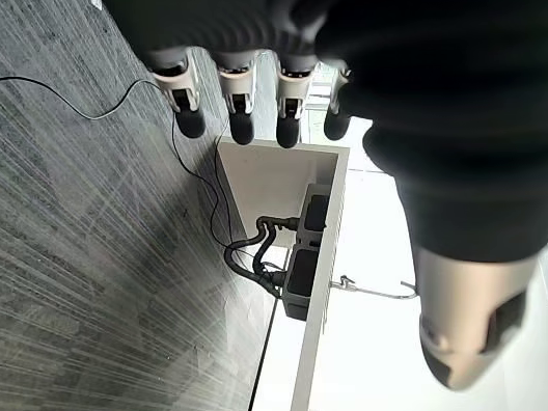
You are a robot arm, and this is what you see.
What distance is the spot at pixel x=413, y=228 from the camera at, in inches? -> 3.0
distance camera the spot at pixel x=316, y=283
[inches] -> 45.4
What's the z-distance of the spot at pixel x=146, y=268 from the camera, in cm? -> 123.7
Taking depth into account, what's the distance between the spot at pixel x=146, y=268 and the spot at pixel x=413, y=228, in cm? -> 128.8
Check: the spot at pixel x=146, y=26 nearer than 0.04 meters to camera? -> No.
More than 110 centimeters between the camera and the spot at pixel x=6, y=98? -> No.
